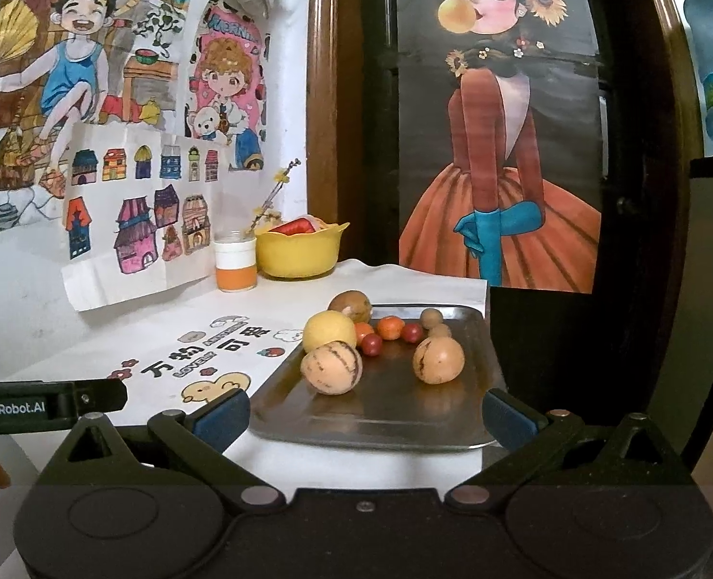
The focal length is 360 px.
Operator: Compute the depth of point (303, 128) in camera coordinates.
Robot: Maybe 82.1 centimeters.
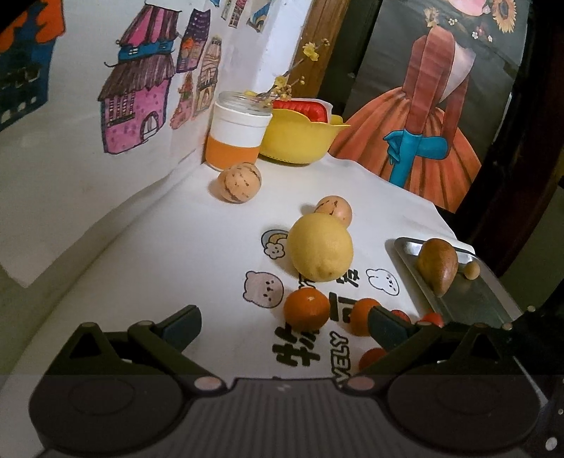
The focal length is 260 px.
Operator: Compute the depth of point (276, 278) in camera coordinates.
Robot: Maybe 21.9 centimeters.
